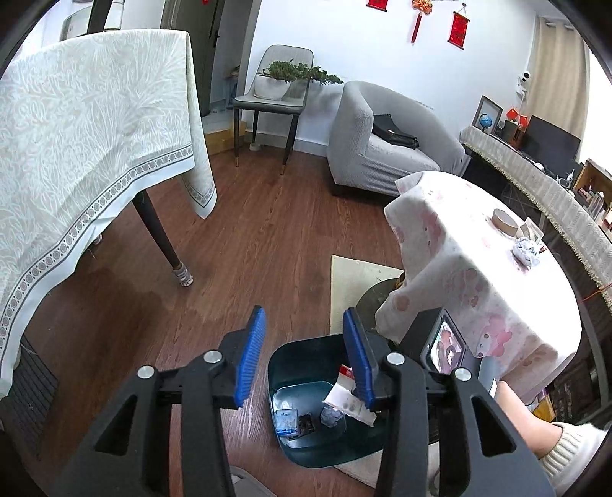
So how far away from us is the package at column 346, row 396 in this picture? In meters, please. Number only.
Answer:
0.295
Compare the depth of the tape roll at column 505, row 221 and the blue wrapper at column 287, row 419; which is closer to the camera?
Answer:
tape roll
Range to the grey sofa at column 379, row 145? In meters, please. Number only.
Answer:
1.049
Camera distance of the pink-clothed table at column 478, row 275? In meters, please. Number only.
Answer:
0.219
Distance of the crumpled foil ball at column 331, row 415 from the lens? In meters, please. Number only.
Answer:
0.493
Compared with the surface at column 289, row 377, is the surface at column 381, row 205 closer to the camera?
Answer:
No.
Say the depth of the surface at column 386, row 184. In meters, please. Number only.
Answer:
1.180
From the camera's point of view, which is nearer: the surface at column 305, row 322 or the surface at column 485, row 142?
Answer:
surface at column 305, row 322
